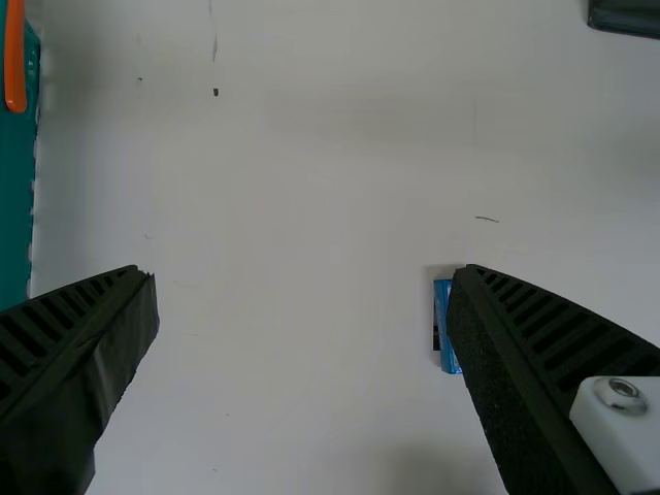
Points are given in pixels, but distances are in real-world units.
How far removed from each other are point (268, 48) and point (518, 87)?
23.9 centimetres

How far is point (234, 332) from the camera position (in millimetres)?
317

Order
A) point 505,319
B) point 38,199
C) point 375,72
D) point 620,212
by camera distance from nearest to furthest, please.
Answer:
point 505,319 < point 38,199 < point 375,72 < point 620,212

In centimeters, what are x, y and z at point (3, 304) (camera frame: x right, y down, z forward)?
(-21.1, 4.1, 25.7)

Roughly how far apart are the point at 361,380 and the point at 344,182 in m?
0.167

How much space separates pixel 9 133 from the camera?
0.254 metres

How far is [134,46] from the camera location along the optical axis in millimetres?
317

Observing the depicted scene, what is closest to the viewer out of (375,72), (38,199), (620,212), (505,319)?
(505,319)

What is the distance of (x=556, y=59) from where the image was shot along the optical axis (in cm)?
39.7

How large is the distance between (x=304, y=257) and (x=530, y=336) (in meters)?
0.255

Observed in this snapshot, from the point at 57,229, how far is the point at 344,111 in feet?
0.805

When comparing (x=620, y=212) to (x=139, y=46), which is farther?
(x=620, y=212)

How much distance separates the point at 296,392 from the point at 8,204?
0.242 meters

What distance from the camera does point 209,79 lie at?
327 mm

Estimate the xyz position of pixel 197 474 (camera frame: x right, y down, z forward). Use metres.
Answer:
(-0.101, 0.179, 0.304)

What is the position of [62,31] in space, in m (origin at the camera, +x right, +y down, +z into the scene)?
(-0.207, -0.162, 0.308)

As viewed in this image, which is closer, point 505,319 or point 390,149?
point 505,319

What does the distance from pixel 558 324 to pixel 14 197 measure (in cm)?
32.0

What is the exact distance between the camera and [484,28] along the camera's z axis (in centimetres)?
38.2

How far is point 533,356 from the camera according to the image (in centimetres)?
7.9

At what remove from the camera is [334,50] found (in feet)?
1.148

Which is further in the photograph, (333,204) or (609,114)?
(609,114)

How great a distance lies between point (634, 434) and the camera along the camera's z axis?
57 mm
